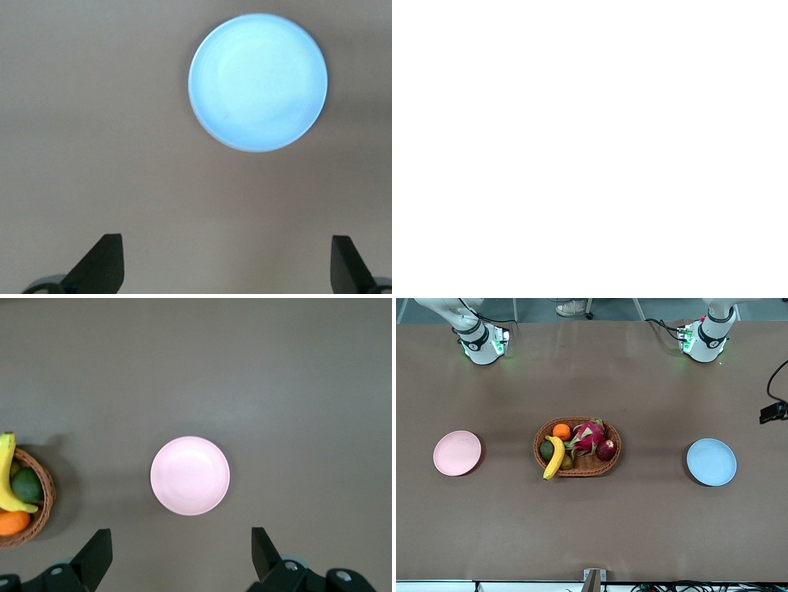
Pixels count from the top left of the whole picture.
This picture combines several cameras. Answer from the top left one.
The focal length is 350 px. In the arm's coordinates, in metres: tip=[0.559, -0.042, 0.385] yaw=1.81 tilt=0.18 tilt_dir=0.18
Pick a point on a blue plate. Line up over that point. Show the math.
Blue plate: at (259, 81)
Spot straight below the gripper: (244, 96)
Offset right in the image ≈ 0.022 m
Offset up in the image ≈ 0.023 m
Image right, in the arm's axes = (cos(yaw), sin(yaw)) = (cos(1.81), sin(1.81)) = (-0.237, 0.972)
Image up, in the arm's axes = (-sin(yaw), cos(yaw)) = (-0.972, -0.237)
Move = offset right × image right + offset up × image up = 0.022 × (-0.237, 0.972) + 0.023 × (-0.972, -0.237) = (-0.028, 0.016) m
Goal = tip + move = (0.559, -0.042) + (-0.028, 0.016) = (0.531, -0.026) m
Distance to move = √((-0.028)² + 0.016²) = 0.032 m
Lined up before the move (within 0.02 m)? 0.032 ≥ 0.02, so no
